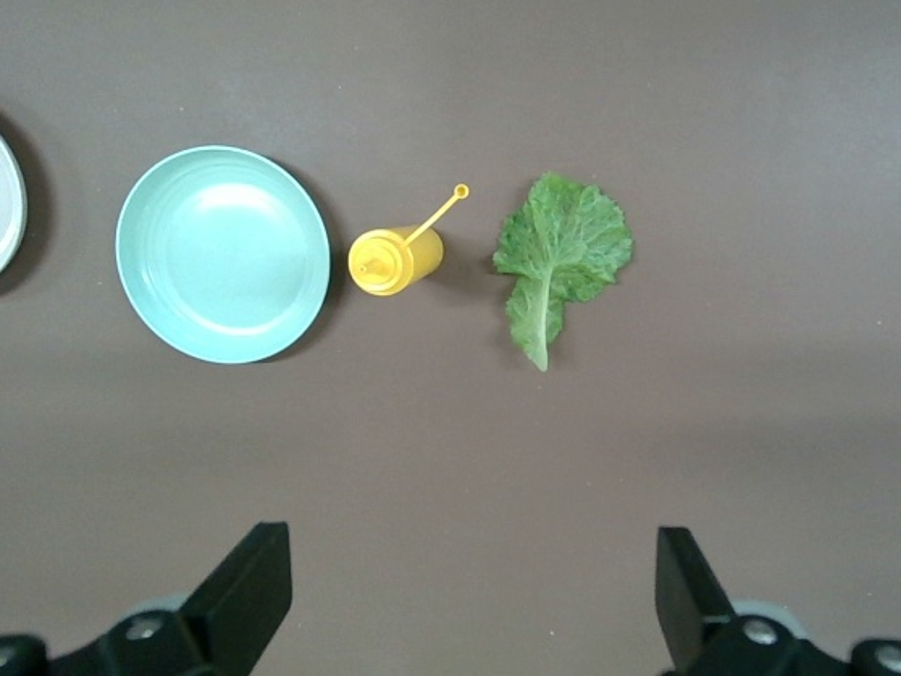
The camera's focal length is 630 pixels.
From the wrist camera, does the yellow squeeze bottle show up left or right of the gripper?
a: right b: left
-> b
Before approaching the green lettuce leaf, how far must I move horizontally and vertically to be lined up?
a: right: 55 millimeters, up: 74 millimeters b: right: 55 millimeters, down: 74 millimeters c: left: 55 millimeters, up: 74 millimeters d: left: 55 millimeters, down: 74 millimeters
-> a
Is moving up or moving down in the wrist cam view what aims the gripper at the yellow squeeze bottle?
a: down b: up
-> b
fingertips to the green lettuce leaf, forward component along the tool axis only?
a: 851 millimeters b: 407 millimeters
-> b
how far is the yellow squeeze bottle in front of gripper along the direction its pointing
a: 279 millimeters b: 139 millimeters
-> a
